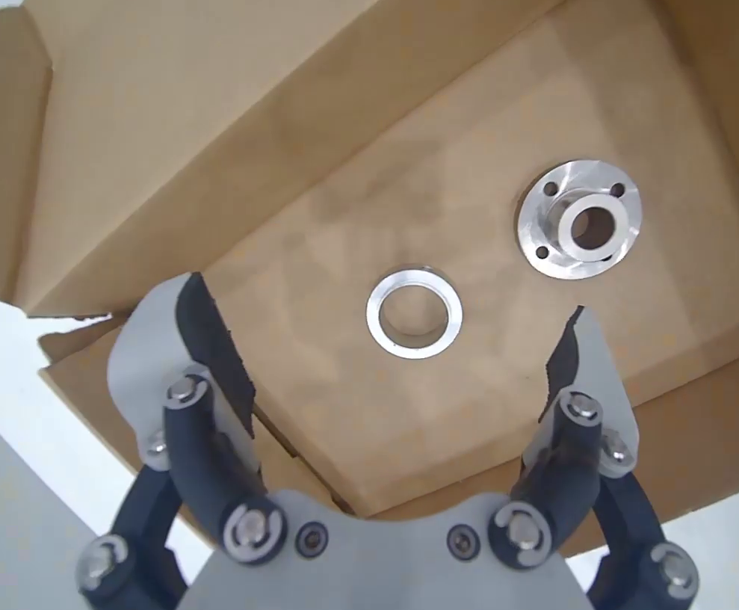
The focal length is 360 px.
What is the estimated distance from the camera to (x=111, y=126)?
0.153m

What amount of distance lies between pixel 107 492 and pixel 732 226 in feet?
1.504

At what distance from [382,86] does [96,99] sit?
14.4cm

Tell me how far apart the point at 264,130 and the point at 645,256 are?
18.2 cm

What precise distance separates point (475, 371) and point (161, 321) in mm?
162

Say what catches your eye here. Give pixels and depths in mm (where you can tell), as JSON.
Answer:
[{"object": "flanged metal hub", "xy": [580, 218], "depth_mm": 158}, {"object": "plain metal ring", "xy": [413, 321]}]

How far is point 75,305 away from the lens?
0.173 meters

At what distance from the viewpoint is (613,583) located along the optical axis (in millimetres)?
62

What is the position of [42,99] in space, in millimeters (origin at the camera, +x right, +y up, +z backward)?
(-207, 129, -215)

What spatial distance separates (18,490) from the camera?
49.9 cm

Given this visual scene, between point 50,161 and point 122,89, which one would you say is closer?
point 122,89

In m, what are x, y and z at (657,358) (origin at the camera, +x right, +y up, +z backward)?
(0.154, -0.029, -0.180)

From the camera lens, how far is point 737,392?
163 mm

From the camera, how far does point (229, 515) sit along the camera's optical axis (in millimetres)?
66

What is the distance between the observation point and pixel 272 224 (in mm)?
192

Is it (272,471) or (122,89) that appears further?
(272,471)

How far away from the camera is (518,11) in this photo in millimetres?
128

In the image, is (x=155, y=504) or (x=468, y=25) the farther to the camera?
(x=468, y=25)
